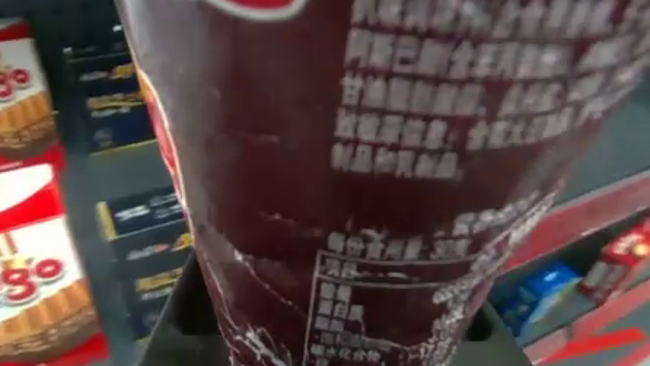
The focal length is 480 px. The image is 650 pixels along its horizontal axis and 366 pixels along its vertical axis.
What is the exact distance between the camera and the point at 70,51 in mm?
443

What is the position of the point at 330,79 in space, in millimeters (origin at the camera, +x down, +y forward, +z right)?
(-9, 42, 0)

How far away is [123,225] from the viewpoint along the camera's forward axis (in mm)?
277

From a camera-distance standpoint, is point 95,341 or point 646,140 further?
point 646,140

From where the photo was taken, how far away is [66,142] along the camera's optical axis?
17.94 inches

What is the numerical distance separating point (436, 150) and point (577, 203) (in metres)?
0.619

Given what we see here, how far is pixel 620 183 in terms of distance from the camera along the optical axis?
636mm

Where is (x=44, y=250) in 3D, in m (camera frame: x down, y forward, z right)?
(0.036, 0.244, -0.151)

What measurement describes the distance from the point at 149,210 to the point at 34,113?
0.682 feet

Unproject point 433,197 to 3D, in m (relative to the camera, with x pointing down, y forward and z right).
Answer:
(0.002, 0.048, 0.010)

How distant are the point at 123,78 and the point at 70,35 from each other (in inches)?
2.32

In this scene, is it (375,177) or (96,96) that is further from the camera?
(96,96)

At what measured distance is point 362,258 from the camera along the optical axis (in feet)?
0.174

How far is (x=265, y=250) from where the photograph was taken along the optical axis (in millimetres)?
55

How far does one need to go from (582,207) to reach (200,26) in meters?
0.642

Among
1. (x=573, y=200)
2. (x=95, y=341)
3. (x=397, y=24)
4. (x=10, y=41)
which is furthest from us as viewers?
(x=573, y=200)

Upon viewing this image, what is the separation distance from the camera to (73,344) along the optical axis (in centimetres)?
29.4

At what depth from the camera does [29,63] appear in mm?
389

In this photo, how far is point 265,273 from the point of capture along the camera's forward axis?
0.187 ft

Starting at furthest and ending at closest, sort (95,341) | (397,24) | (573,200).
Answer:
1. (573,200)
2. (95,341)
3. (397,24)

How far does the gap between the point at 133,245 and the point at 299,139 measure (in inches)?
10.36

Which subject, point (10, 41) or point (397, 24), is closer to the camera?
point (397, 24)

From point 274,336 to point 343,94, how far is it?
36 millimetres
